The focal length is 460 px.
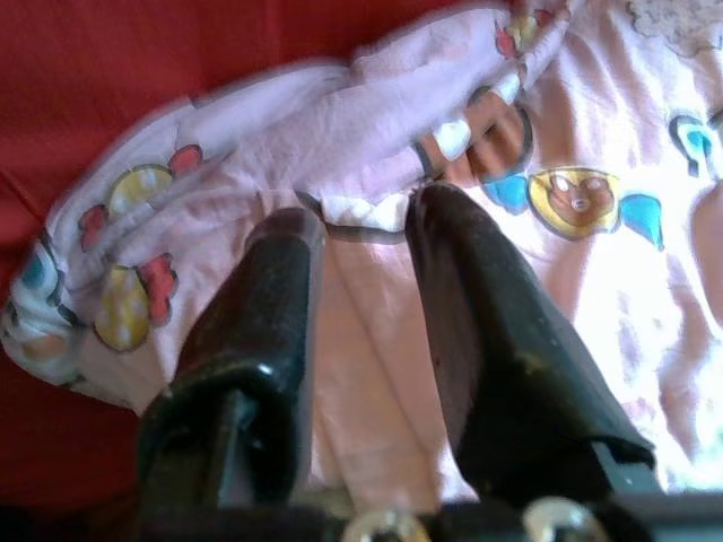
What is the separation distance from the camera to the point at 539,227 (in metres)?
0.316

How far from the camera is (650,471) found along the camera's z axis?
0.066m

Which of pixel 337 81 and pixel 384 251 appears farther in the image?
pixel 337 81

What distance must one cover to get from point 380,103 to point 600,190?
19.3 centimetres

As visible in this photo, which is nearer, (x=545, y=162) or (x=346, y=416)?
(x=346, y=416)

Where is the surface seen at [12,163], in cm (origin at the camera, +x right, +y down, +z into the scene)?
(-25.8, -7.8, 33.4)

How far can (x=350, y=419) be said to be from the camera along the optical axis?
0.958ft

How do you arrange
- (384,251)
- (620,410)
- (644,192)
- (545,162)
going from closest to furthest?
(620,410), (384,251), (644,192), (545,162)

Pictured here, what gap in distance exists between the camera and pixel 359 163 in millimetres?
378

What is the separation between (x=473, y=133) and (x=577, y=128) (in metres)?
0.097

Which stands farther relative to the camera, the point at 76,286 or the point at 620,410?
the point at 76,286

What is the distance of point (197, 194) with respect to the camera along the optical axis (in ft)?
1.256

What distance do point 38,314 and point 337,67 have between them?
36.7 centimetres

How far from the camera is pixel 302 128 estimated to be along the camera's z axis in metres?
0.388

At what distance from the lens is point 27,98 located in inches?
11.94

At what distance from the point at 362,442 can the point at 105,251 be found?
0.269 metres

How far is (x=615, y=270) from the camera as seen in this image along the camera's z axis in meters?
0.301

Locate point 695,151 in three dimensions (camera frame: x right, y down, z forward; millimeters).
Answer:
(321, -110, 420)

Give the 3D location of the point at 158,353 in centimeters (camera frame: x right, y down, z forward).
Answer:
(-15.0, 6.5, 33.6)

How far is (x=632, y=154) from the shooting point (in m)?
0.406

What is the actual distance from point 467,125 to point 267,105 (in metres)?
0.191

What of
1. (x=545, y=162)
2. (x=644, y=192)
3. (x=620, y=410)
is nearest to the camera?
(x=620, y=410)

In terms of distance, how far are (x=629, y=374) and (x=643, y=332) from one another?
30 millimetres
